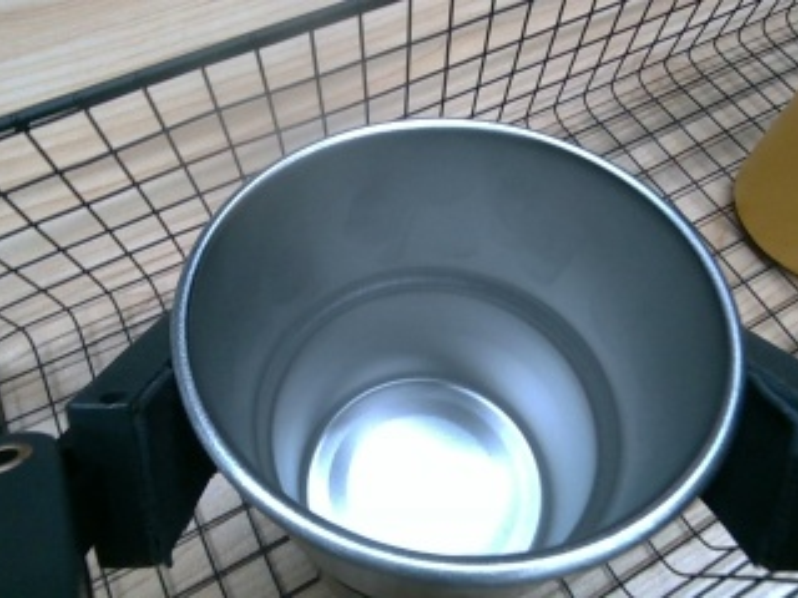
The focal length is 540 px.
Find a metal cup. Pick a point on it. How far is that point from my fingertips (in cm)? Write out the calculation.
Where the fingertips would meet: pixel (428, 335), depth ≈ 11.4 cm
Metal cup: pixel (547, 355), depth ≈ 10.8 cm
Forward = object depth - fingertip depth = 10.8 - 11.4 = -0.6 cm
Right of the fingertips ≈ 2.4 cm
Down from the fingertips ≈ 0.4 cm
Total distance = √(forward² + right² + down²) = √((-0.6)² + 2.4² + 0.4²) = 2.5 cm
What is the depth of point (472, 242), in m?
0.101
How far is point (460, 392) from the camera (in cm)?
13.4
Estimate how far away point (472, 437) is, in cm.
13.1
